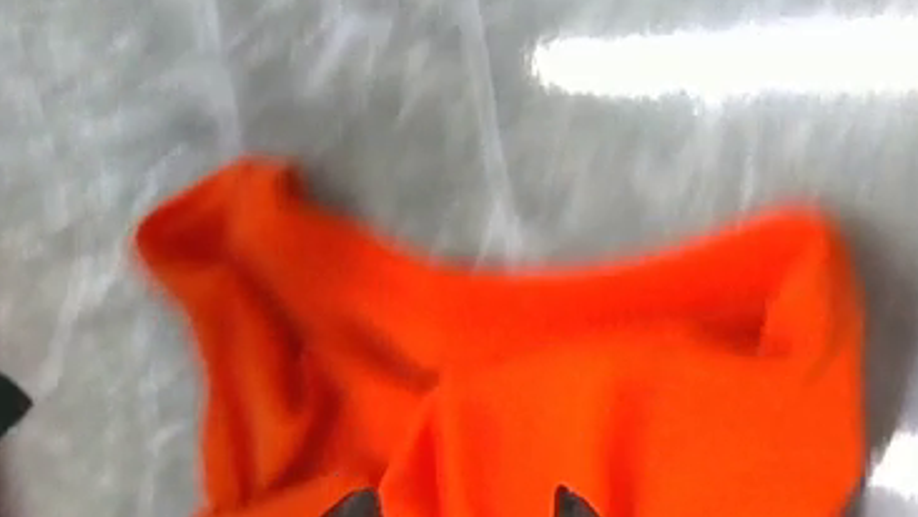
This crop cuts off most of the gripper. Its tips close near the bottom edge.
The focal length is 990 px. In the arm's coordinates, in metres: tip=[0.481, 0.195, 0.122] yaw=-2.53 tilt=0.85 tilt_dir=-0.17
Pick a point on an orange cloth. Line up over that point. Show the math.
Orange cloth: pixel (675, 385)
Spot straight below the gripper: (739, 376)
Offset right in the image ≈ -0.016 m
Offset up in the image ≈ -0.005 m
Image right, in the arm's axes = (cos(yaw), sin(yaw)) = (cos(-2.53), sin(-2.53)) = (-0.819, -0.574)
Image up, in the arm's axes = (-sin(yaw), cos(yaw)) = (0.574, -0.819)
Move = offset right × image right + offset up × image up = -0.016 × (-0.819, -0.574) + (-0.005) × (0.574, -0.819) = (0.010, 0.013) m
New position = tip + move = (0.481, 0.195) + (0.010, 0.013) = (0.491, 0.208) m
Length of the move = √(0.010² + 0.013²) = 0.016 m
Lined up to begin with (within 0.02 m)? 0.016 < 0.02, so yes
